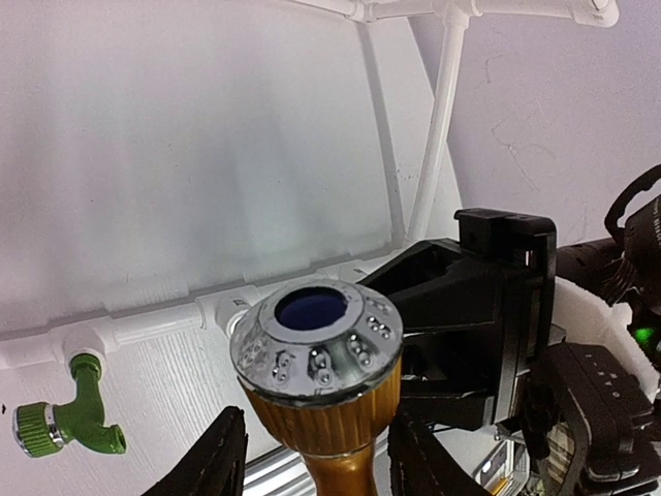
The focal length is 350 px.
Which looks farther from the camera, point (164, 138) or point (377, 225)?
point (377, 225)

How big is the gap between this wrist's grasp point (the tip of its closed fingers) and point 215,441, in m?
0.034

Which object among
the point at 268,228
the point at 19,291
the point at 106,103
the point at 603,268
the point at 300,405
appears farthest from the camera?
the point at 268,228

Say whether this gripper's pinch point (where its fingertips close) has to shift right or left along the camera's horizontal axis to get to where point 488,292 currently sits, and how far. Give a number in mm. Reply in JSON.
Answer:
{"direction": "right", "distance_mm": 59}

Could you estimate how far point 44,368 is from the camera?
0.819ft

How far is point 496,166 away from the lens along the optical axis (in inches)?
22.33

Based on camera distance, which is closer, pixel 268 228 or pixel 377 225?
pixel 268 228

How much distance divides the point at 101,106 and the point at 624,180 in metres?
0.692

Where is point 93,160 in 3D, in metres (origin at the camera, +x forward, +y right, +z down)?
(0.292, -0.226, -0.080)

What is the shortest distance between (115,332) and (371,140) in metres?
0.412

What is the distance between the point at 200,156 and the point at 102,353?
0.223 meters

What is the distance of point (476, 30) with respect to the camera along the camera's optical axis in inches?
20.27

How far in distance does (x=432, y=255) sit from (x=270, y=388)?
0.371 ft

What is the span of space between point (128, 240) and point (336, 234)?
251 millimetres

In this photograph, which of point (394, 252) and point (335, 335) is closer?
point (335, 335)

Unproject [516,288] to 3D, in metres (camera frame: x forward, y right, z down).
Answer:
(0.115, 0.072, 0.017)

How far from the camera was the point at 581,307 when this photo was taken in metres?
0.101

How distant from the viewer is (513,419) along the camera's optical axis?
12.8 cm

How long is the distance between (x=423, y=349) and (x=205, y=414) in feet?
0.928

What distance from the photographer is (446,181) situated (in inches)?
23.45

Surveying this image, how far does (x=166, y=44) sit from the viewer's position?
1.096ft

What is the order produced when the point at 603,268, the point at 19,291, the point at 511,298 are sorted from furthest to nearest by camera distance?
1. the point at 19,291
2. the point at 603,268
3. the point at 511,298

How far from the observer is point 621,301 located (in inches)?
5.16

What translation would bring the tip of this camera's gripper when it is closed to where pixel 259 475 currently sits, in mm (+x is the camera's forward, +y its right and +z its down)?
(262, -75, 230)

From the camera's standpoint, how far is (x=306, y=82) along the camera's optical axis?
0.438 meters

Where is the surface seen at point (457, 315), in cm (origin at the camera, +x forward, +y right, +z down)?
(11.8, 4.9, 2.7)

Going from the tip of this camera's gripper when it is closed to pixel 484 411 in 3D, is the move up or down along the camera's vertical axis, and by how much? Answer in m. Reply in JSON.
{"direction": "down", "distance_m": 0.017}
